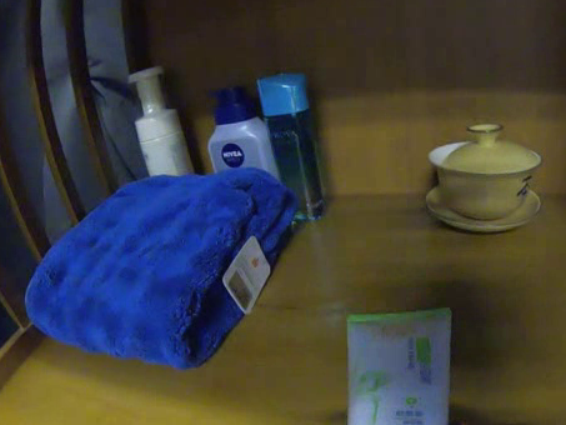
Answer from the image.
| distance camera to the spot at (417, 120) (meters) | 0.39 |
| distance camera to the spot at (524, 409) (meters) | 0.15 |
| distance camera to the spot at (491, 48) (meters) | 0.32 |
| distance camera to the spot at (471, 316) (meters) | 0.23 |
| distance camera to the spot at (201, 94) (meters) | 0.46 |
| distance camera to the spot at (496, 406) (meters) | 0.16 |
